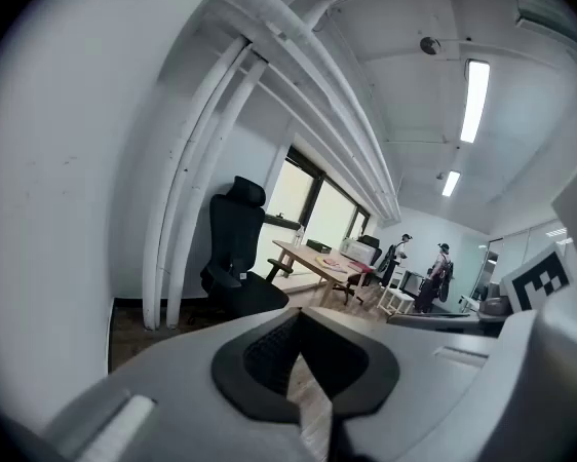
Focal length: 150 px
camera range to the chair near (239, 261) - 1.14 m
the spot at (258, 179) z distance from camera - 1.28 m
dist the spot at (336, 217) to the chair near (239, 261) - 2.28 m
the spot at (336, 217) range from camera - 2.94 m
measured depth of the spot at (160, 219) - 0.72 m
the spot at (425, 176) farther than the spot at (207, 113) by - 2.34 m
